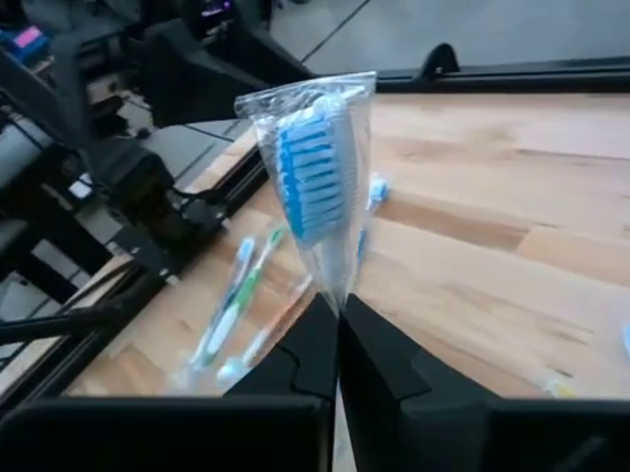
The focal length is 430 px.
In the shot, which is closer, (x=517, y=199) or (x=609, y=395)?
(x=609, y=395)

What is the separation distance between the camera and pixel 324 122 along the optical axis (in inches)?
3.60

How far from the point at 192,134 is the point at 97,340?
3224 mm

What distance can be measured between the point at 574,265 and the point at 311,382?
0.341 m

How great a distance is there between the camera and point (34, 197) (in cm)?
85.3

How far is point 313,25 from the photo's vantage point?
13.106 feet

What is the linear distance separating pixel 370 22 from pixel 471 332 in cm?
358.3

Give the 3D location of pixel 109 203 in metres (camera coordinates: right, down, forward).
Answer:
(-0.247, -0.039, 0.499)

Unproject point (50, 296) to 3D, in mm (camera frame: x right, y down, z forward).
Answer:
(-840, 194, 1306)

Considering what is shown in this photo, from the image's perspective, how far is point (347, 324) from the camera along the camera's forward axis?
0.086m

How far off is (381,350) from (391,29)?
3.492 meters

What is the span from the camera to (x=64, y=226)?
90.8 cm

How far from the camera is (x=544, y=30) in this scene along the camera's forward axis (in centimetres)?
224.5

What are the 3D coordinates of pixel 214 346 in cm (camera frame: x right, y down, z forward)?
(-10.6, 11.6, 44.1)

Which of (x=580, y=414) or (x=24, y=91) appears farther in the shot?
(x=24, y=91)

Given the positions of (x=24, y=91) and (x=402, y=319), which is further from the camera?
(x=24, y=91)

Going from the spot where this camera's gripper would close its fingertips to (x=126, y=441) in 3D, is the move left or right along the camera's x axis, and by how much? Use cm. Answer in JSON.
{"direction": "left", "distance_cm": 2.1}

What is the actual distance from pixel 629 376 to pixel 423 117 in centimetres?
38.8

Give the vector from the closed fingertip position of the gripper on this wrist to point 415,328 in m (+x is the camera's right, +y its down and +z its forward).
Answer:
(0.078, 0.058, 0.250)

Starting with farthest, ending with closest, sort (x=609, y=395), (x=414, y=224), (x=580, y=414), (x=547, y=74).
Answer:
1. (x=547, y=74)
2. (x=414, y=224)
3. (x=609, y=395)
4. (x=580, y=414)

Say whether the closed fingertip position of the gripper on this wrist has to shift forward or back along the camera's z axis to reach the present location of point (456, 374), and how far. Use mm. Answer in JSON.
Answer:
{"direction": "back", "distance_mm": 43}

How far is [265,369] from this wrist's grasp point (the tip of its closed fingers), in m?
0.045

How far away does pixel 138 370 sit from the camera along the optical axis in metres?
0.472

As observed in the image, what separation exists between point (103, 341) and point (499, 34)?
2.628m

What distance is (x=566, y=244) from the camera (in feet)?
1.159

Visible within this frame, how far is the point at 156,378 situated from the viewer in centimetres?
45.1

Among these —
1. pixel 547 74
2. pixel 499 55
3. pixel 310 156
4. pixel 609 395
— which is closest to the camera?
pixel 310 156
